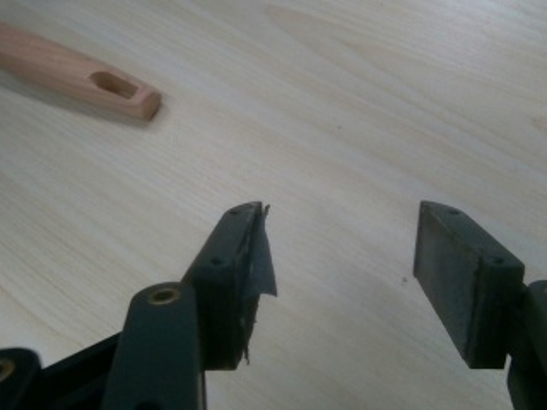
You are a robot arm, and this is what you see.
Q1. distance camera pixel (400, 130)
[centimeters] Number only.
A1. 16.1

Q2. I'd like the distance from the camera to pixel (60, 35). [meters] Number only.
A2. 0.217

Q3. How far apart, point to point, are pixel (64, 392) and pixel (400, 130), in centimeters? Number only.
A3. 14.8

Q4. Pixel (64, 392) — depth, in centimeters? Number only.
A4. 6.4

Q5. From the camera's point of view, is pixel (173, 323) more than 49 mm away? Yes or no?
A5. yes

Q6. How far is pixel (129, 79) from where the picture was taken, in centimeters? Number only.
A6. 18.7

